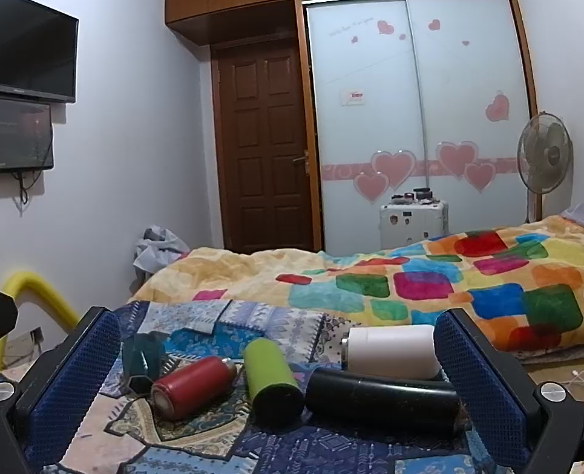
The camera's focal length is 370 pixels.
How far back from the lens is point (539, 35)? About 169.8 cm.
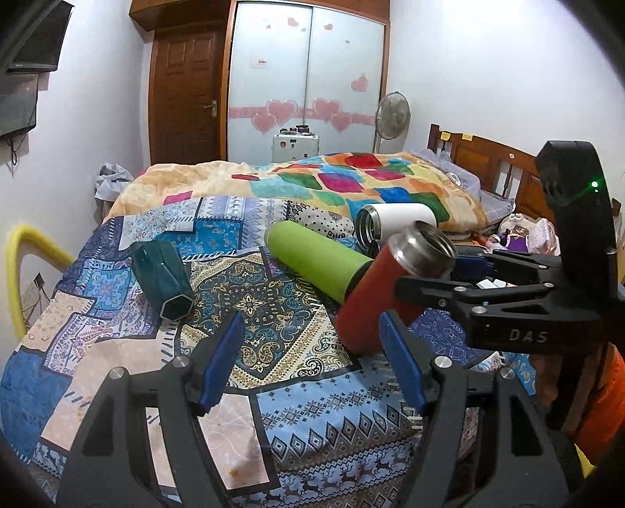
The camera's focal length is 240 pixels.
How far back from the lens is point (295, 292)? About 30.0 cm.
